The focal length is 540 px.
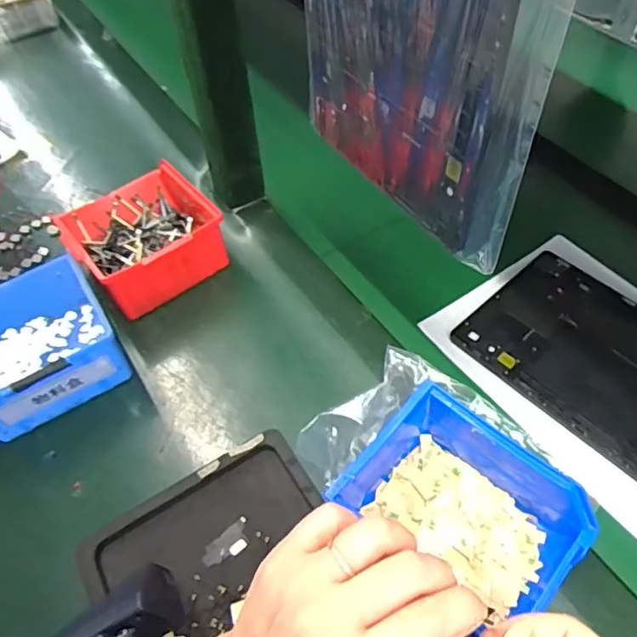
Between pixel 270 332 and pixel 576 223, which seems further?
pixel 576 223

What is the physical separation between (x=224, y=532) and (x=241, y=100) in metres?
0.39

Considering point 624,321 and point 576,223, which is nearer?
point 624,321

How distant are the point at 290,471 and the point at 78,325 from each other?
0.28 meters

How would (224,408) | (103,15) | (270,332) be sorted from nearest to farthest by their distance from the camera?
(224,408) → (270,332) → (103,15)

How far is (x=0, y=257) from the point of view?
0.68 meters

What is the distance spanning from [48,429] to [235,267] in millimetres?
229

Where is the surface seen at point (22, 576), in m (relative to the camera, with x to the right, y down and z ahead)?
(-0.212, 0.186, 0.405)

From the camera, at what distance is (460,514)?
36.2cm

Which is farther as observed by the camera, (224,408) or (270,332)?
(270,332)

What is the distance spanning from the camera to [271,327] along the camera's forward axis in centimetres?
51.7

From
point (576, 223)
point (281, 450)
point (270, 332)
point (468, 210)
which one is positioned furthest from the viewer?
point (576, 223)

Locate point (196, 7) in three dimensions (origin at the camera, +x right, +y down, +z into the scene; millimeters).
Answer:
(-94, -245, 441)

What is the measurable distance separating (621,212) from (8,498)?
65.0 centimetres

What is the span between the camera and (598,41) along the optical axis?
2.874 feet

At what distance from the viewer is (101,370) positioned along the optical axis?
473mm

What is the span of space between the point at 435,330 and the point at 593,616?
0.25m

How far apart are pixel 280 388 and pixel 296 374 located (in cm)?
1.9

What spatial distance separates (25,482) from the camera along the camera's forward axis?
1.472ft

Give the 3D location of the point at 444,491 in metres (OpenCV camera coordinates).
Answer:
(0.089, 0.122, 0.372)

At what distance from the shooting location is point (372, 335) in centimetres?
49.6

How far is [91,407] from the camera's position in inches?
19.20

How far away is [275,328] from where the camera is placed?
0.51 m
